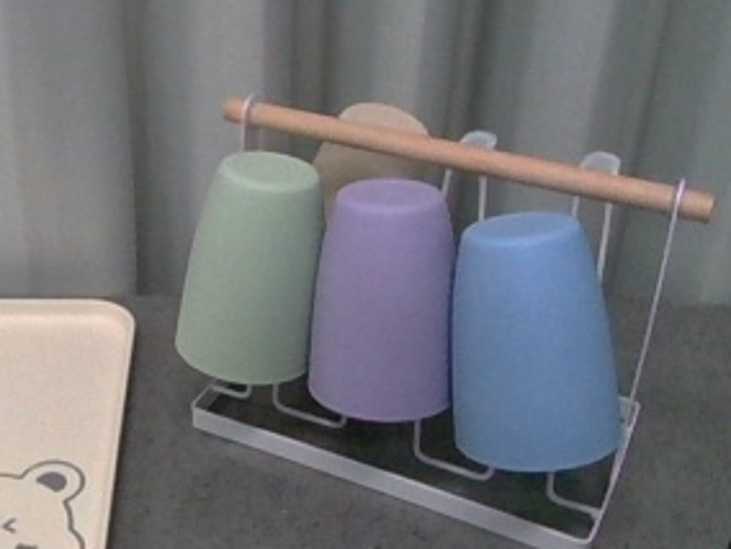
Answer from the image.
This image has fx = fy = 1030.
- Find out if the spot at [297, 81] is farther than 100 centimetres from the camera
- no
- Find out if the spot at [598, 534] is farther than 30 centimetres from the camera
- yes
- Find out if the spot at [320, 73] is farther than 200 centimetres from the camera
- no
